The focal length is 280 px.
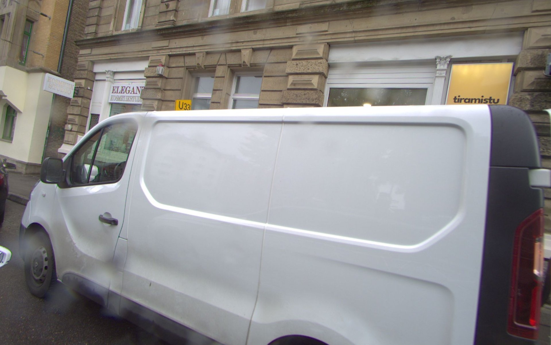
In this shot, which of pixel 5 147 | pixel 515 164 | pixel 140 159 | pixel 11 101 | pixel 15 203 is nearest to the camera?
pixel 515 164

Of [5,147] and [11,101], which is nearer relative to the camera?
[11,101]

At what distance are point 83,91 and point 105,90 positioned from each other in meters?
1.22

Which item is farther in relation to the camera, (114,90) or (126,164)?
(114,90)

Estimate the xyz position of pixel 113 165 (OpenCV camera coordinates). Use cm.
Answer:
(-136, -12, 236)

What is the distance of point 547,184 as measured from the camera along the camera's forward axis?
41.1 inches

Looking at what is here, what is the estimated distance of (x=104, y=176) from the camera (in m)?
2.55

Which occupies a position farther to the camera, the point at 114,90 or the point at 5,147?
the point at 5,147

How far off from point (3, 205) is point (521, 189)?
276 inches

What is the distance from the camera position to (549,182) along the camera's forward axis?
106 cm

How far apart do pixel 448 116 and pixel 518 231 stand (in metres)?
0.47

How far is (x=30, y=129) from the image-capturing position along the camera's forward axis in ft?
42.7

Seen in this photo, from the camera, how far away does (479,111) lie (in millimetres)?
1118

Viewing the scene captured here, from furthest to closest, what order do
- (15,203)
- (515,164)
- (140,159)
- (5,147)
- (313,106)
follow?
1. (5,147)
2. (15,203)
3. (140,159)
4. (313,106)
5. (515,164)

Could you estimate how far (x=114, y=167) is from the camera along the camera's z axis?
7.39ft

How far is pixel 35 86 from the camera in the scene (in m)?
13.1

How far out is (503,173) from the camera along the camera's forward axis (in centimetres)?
114

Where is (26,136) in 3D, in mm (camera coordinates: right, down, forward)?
(-11544, -1943, 13054)

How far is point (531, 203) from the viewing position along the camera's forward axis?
109cm

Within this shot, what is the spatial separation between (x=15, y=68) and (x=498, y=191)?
1825 centimetres

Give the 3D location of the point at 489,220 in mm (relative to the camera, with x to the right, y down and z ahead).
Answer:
(825, 149, 1099)

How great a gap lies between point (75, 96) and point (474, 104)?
13508 mm

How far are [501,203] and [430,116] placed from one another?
43 cm
